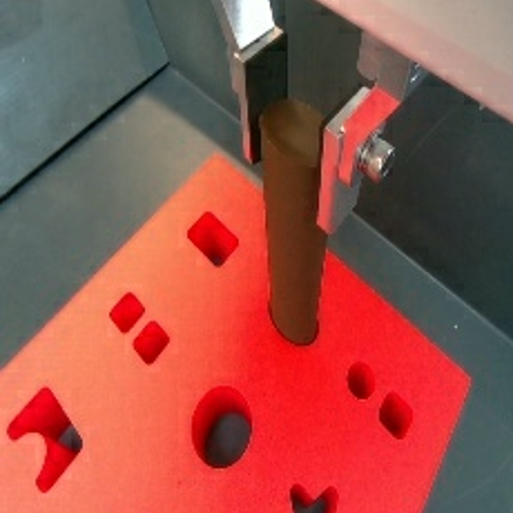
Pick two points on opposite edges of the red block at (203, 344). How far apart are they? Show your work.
Real size ≈ 25.9 cm
Edge pixels: (30, 344), (431, 344)
Apparent size = 431 - 30 = 401 px
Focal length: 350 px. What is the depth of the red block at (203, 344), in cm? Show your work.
Depth = focal length · real size / apparent size = 350 · 25.9 / 401 = 22.6 cm
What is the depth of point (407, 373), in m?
0.222
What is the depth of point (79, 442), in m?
0.231
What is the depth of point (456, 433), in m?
0.255
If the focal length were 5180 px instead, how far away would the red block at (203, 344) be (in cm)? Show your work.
Depth = focal length · real size / apparent size = 5180 · 25.9 / 401 = 334.6 cm
